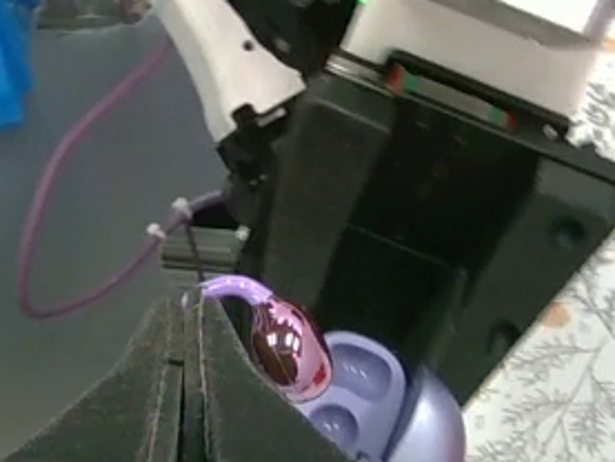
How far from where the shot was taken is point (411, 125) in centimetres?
21.8

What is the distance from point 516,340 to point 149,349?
136mm

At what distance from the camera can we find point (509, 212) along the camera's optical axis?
22.0cm

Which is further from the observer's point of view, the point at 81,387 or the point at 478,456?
the point at 81,387

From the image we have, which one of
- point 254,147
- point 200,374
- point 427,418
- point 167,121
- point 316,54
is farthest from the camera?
point 167,121

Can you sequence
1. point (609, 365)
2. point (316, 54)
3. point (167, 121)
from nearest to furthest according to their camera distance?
1. point (316, 54)
2. point (609, 365)
3. point (167, 121)

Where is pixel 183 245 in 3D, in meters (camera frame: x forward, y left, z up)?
(0.624, 0.090, -0.010)

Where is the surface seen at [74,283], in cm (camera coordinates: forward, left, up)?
(61.4, 16.8, -3.8)

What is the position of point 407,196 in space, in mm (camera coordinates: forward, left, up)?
(236, -26, 9)

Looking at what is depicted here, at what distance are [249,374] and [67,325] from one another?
1.686 ft

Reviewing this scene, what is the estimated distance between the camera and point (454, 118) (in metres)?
0.21

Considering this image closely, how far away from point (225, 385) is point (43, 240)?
0.57 metres

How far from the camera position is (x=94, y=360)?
1.879ft

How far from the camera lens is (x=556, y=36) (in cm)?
18.3

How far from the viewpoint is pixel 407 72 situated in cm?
22.0

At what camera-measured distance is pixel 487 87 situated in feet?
0.73

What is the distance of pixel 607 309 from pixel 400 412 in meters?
0.38

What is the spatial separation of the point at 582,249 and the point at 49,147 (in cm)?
56.9

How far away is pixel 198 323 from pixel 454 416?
100mm

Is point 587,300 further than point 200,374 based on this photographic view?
Yes

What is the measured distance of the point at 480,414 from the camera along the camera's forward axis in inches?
20.78

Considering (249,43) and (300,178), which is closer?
(300,178)

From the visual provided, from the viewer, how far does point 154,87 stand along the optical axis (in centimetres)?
73.9
